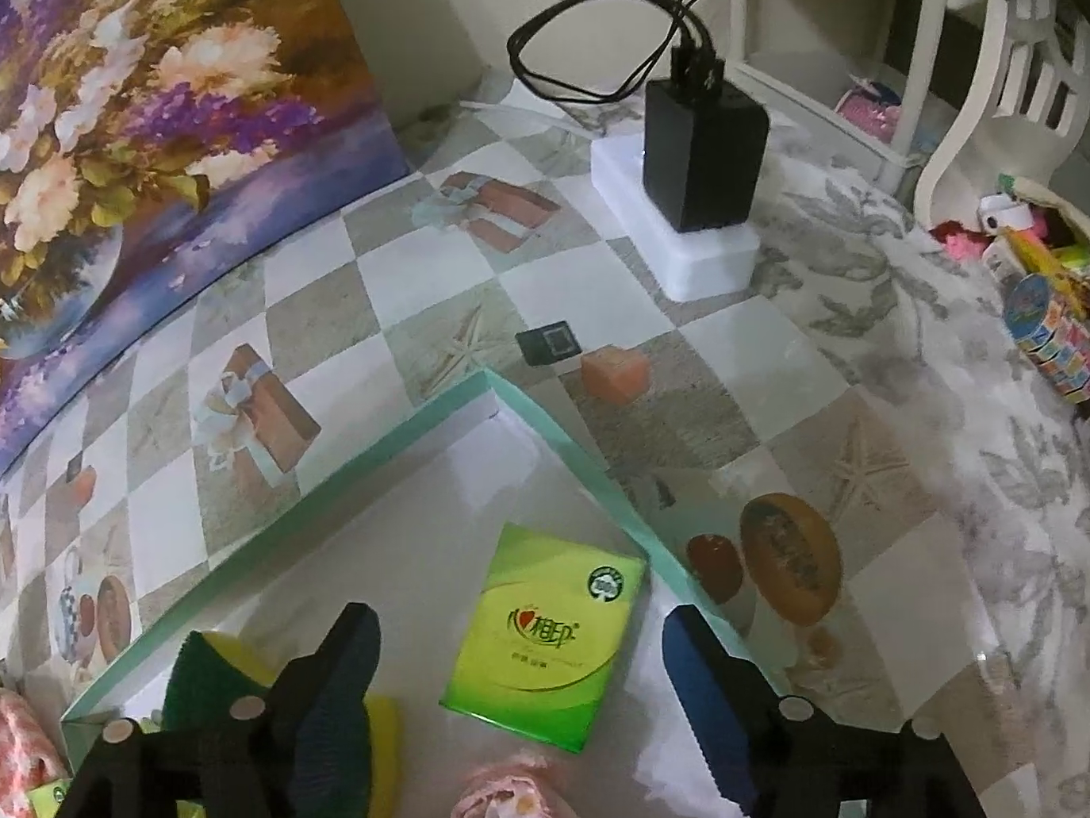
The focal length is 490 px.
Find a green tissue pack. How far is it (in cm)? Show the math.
Position in the image: (554, 609)
Endpoints: (476, 610), (613, 659)
Size in pixels = √((613 − 476)² + (659 − 610)²) = 145 px
Physical size ≈ 4.4 cm
Distance from the camera = focal length × physical size / size in pixels = 490 × 4.4 / 145 = 14.9 cm
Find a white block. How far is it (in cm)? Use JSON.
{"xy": [712, 263], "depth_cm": 18.9}
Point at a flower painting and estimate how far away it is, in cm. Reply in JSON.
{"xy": [236, 116], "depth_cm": 20.2}
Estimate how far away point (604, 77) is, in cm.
31.2
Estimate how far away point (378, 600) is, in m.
0.17
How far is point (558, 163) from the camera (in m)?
0.26
